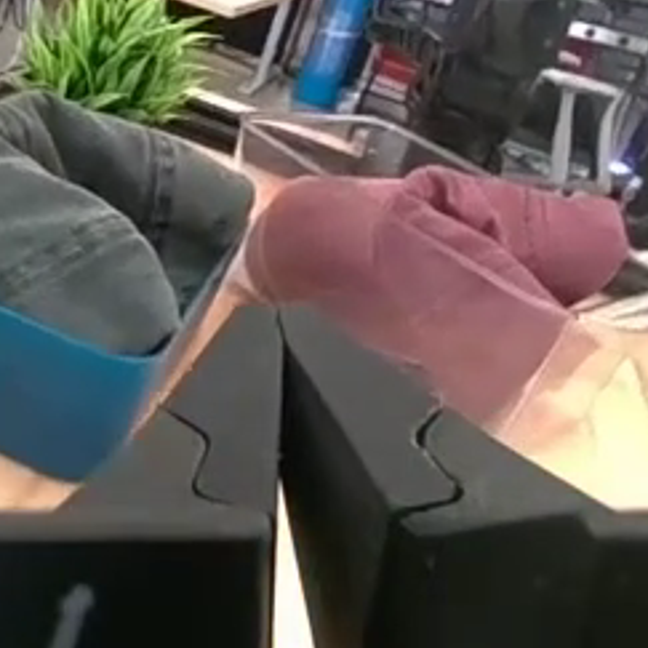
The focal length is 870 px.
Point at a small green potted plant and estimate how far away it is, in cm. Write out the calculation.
Pixel: (105, 46)
Edges: (59, 5), (181, 110)
Size in pixels = sqrt((181 - 59)^2 + (110 - 5)^2) = 161 px
Actual size: about 9.4 cm
Depth = focal length * actual size / size in pixels = 870 * 9.4 / 161 = 50.8 cm
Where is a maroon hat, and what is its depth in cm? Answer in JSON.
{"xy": [444, 257], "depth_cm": 41.4}
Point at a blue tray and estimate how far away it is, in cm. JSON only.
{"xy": [12, 385], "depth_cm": 33.2}
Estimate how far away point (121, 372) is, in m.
0.317
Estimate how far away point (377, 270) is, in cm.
42.9
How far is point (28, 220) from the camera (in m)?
0.348
